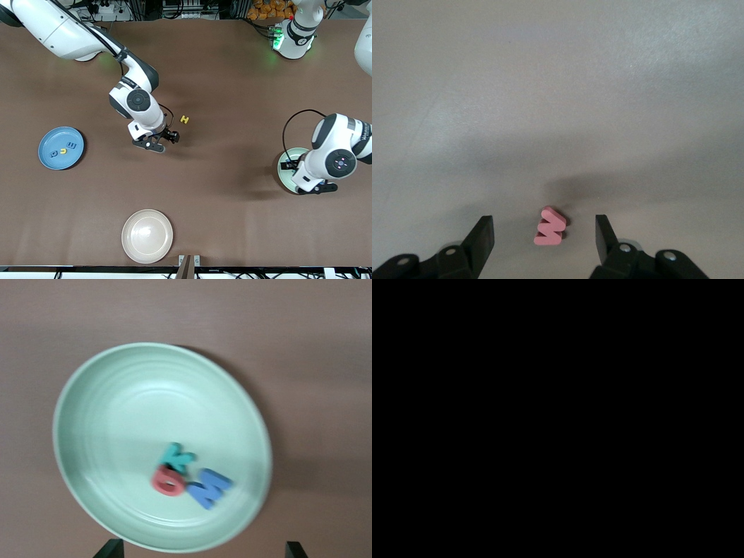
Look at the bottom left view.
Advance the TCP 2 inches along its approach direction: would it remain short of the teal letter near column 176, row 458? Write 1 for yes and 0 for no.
1
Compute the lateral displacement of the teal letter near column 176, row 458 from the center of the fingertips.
Left 1.3 inches
